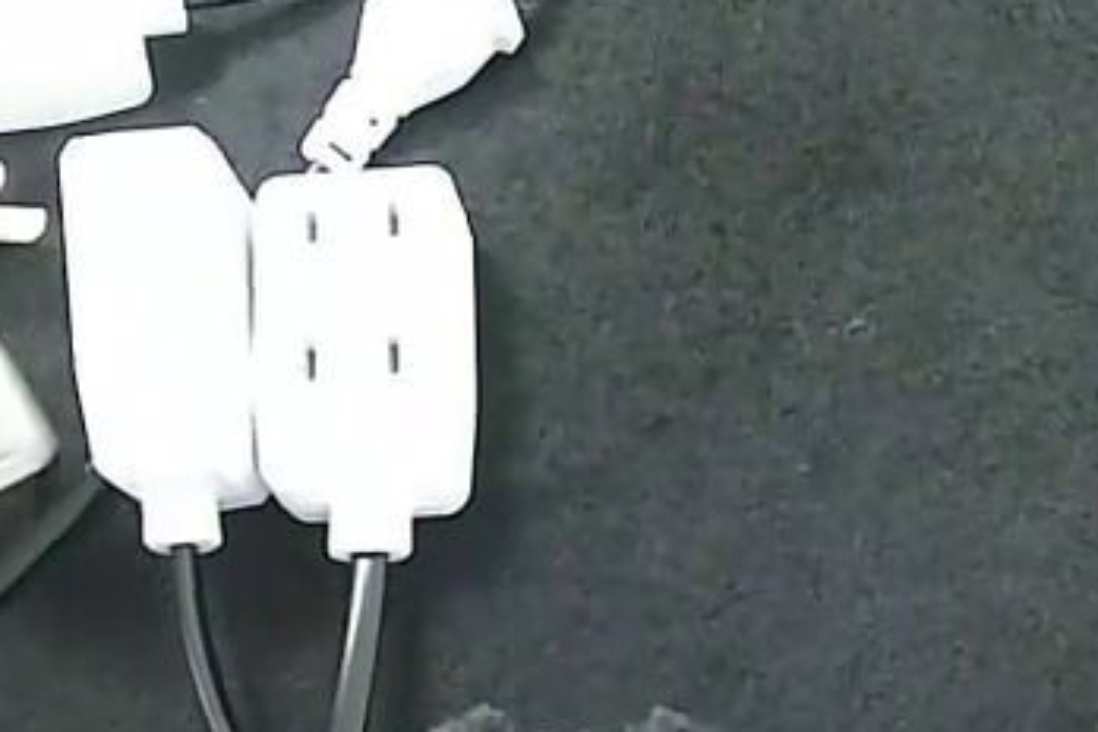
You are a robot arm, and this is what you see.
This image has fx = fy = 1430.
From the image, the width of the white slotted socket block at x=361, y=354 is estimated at 31 mm.
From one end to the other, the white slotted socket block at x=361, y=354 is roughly 56 mm.
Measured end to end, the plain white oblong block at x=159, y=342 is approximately 57 mm.
